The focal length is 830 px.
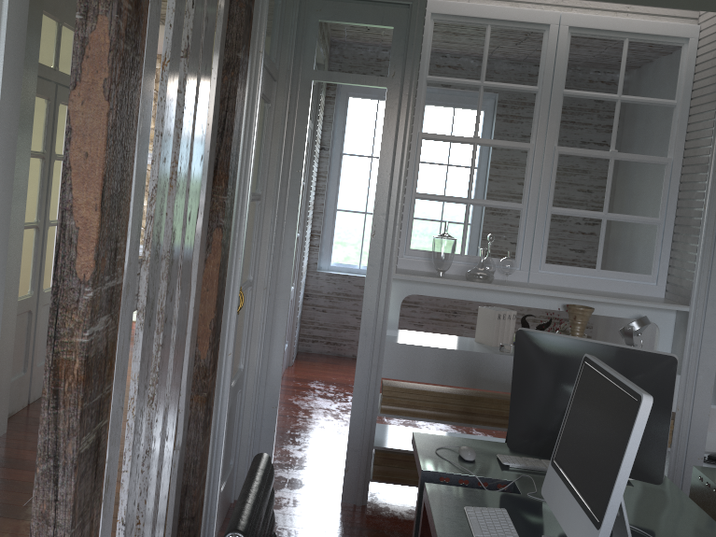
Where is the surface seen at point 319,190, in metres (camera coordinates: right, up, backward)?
(-0.37, 0.75, -7.93)

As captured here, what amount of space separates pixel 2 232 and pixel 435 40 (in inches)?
128

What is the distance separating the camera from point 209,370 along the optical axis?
2633 millimetres

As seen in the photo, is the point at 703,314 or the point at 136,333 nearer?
the point at 136,333

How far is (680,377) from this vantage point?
14.0 ft

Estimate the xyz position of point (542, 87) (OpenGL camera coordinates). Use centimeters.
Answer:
(99, 97, -446)

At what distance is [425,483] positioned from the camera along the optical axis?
257 cm

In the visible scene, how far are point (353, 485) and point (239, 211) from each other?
1.99 meters

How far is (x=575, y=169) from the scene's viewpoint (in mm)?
4522

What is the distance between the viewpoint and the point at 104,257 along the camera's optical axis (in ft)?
4.44

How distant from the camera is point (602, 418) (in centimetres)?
208

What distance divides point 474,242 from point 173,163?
2.78 metres

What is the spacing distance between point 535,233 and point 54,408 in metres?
3.54

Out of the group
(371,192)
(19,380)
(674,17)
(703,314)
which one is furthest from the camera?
(371,192)

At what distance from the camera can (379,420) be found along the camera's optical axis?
5.95 m

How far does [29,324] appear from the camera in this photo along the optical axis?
516 cm

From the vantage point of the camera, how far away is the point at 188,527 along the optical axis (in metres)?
2.67

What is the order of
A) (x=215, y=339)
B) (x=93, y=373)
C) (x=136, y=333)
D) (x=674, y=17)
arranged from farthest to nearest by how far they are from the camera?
1. (x=674, y=17)
2. (x=215, y=339)
3. (x=136, y=333)
4. (x=93, y=373)

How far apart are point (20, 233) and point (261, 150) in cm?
166

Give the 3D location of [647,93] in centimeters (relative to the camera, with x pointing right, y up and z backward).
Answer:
(155, 94, -449)

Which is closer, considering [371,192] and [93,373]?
[93,373]

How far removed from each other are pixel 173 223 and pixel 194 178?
0.25 meters

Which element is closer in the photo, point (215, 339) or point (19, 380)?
point (215, 339)
